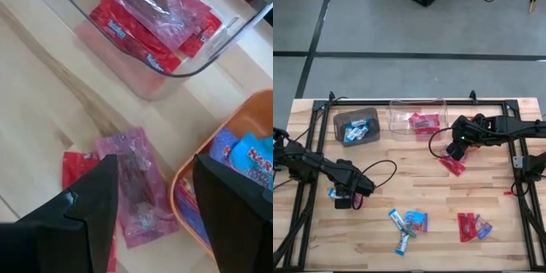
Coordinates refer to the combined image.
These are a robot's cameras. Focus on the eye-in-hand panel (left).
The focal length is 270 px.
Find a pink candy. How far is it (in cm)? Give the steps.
Position in the image: (138, 186)
Edges: (119, 133), (154, 239)
Span in the image = sqrt((154 - 119)^2 + (239 - 133)^2) = 112 px
Real span ≈ 11.2 cm
Depth = focal length * real span / span in the image = 270 * 11.2 / 112 = 27.0 cm
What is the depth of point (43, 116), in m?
0.280
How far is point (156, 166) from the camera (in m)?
0.279
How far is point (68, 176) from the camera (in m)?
0.268
